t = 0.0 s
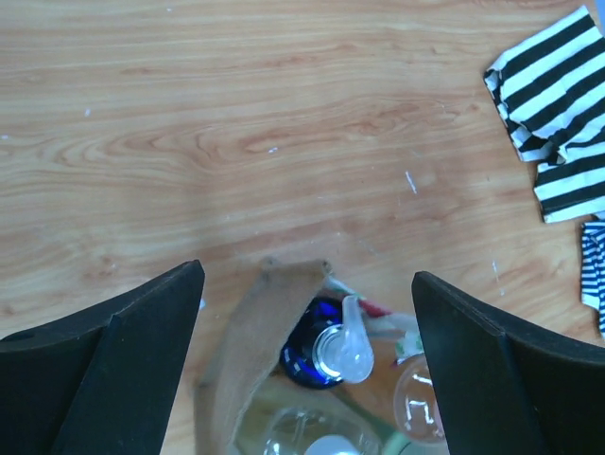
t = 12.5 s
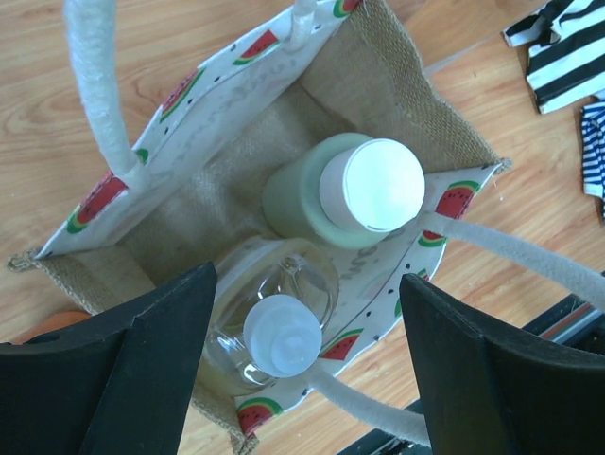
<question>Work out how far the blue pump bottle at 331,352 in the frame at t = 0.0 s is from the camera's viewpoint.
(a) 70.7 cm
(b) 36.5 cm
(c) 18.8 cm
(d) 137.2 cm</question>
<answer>c</answer>
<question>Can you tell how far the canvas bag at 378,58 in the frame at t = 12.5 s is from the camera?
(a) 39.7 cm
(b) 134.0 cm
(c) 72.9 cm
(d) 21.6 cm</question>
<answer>d</answer>
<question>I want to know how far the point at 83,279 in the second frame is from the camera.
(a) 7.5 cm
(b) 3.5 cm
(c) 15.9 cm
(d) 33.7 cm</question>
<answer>c</answer>
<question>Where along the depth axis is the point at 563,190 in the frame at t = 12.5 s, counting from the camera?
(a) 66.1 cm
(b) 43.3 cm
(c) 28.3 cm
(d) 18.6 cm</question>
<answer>b</answer>
